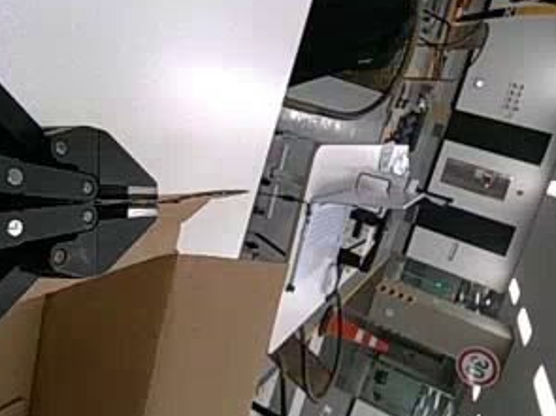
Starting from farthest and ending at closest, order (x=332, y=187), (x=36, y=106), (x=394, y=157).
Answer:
(x=394, y=157), (x=332, y=187), (x=36, y=106)

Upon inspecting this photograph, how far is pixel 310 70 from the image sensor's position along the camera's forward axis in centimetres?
118.7

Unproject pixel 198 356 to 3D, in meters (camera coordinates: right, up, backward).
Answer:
(-0.048, -0.092, -0.260)

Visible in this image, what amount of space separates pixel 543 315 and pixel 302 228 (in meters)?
6.32

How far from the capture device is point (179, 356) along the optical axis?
24.9 cm

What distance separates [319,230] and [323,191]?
0.12m

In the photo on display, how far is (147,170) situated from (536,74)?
9.85 meters

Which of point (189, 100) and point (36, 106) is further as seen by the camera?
point (189, 100)

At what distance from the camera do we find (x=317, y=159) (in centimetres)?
100.3

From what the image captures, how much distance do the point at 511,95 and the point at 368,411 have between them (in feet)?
26.96

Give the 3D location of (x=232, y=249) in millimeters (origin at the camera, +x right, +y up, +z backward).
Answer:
(-56, -52, -527)

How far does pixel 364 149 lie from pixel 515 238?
8.80m

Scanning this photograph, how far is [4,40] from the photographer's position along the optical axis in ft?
0.78

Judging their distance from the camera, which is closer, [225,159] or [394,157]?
[225,159]

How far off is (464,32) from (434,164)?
568.8 centimetres

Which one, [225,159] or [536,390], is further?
[536,390]

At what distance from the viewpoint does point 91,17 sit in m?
0.27

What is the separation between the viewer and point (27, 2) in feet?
0.79

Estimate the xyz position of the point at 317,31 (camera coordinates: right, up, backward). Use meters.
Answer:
(0.107, 0.475, -1.076)

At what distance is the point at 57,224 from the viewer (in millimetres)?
138

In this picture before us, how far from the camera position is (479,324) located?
23.667ft

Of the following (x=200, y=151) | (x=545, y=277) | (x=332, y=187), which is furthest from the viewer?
(x=545, y=277)

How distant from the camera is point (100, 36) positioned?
0.926 ft
